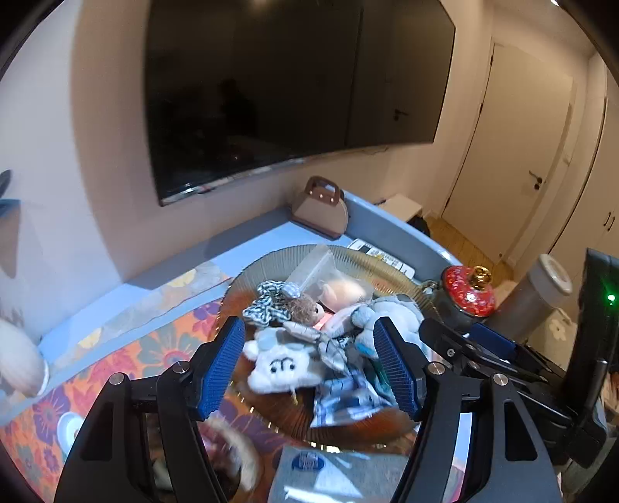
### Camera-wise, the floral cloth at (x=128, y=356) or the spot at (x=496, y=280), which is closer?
the floral cloth at (x=128, y=356)

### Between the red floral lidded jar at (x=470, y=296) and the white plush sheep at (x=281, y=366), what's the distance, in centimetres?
26.8 centimeters

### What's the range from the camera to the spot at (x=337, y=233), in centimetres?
47.3 centimeters

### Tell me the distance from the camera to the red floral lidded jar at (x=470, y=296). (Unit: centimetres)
27.6 centimeters

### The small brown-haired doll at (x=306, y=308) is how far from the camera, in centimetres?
26.3 centimeters

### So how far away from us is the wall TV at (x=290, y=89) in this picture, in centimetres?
25.4 centimeters

